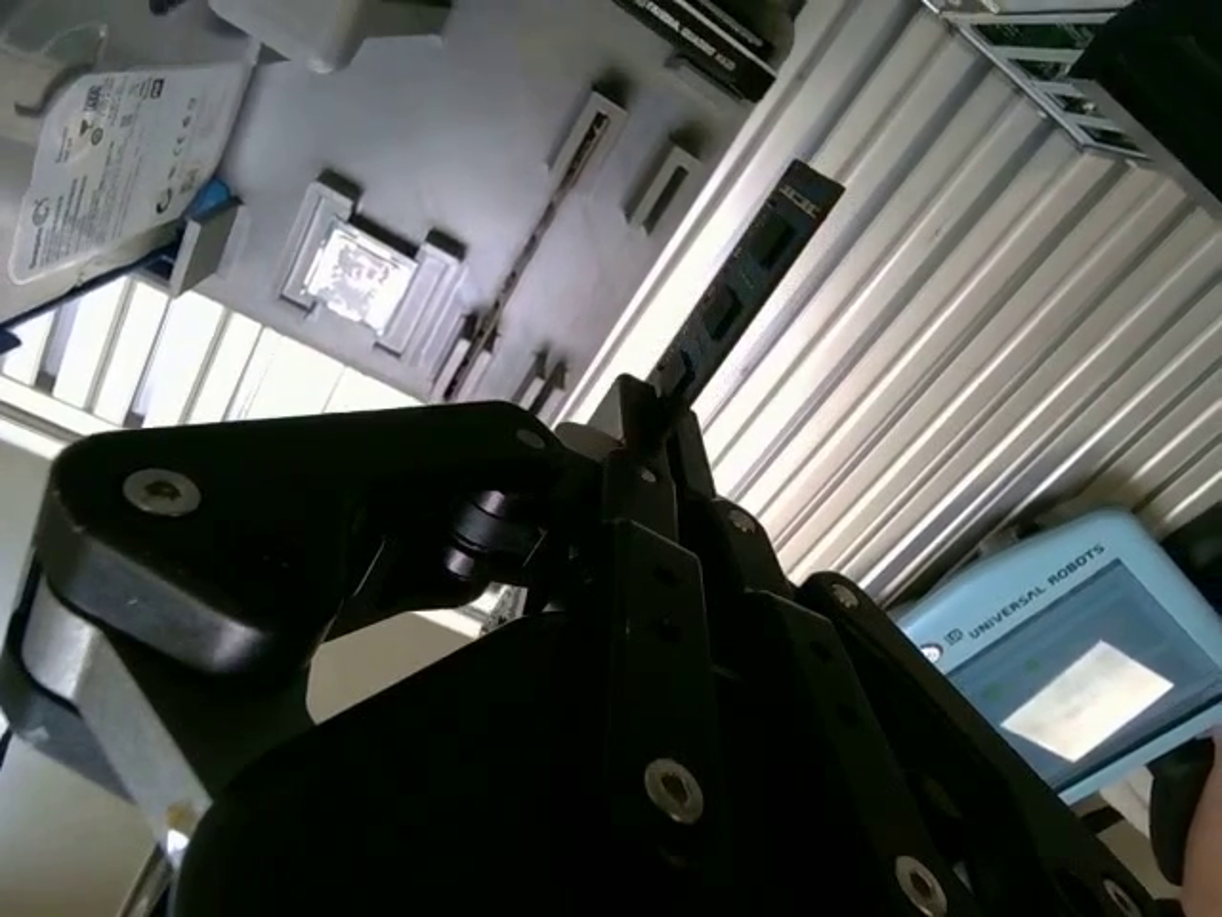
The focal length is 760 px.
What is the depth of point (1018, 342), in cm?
35.6
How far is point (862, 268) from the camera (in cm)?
33.6
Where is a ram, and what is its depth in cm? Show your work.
Position in the image: (755, 266)
Endpoints: (664, 393), (819, 175)
Apparent size = √((819 − 664)² + (393 − 175)²) = 267 px
Physical size ≈ 4.9 cm
Distance from the camera = focal length × physical size / apparent size = 760 × 4.9 / 267 = 13.9 cm
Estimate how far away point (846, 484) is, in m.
0.39
